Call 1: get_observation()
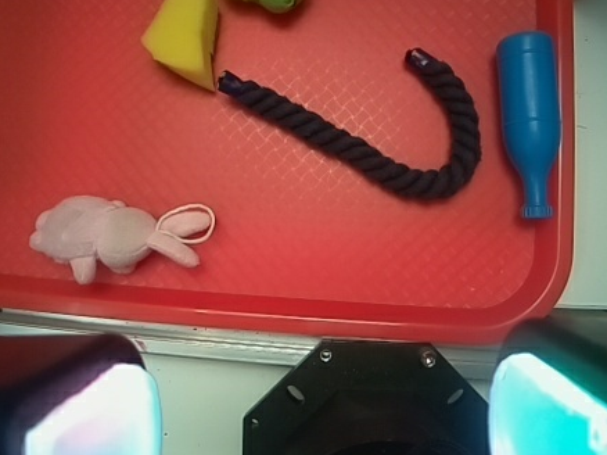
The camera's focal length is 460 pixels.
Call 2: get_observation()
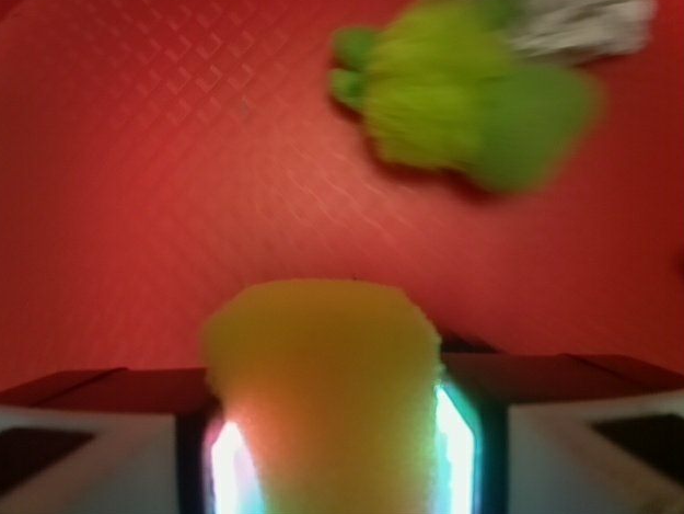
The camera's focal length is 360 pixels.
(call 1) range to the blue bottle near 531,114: 10.7 inches
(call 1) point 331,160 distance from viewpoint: 11.6 inches
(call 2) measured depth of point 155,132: 5.1 inches
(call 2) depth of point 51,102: 5.0 inches
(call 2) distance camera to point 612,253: 5.5 inches
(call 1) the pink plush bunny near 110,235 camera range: 10.7 inches
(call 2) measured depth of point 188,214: 5.2 inches
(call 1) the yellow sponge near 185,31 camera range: 10.9 inches
